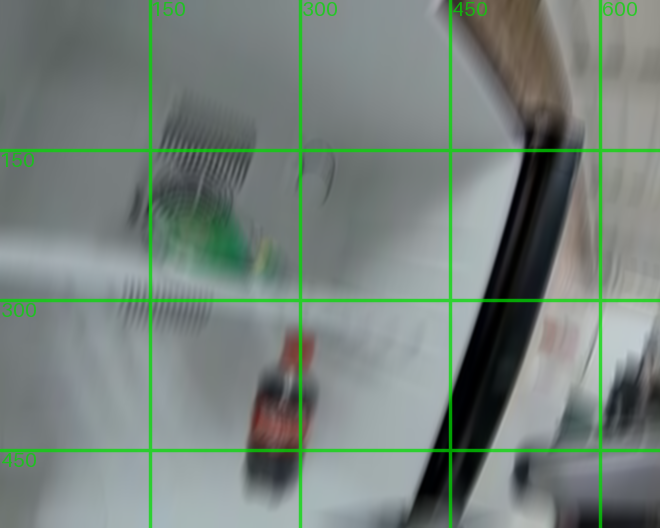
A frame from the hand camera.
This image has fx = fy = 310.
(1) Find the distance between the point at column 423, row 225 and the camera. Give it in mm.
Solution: 304 mm
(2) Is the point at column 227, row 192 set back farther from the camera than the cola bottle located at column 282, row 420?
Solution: yes
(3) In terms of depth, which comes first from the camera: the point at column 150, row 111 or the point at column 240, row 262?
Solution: the point at column 240, row 262
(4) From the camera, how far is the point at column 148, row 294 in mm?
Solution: 280 mm
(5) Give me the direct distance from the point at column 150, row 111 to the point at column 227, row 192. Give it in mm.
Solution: 99 mm
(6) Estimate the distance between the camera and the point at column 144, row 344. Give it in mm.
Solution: 278 mm
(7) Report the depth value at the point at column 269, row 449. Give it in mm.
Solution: 250 mm
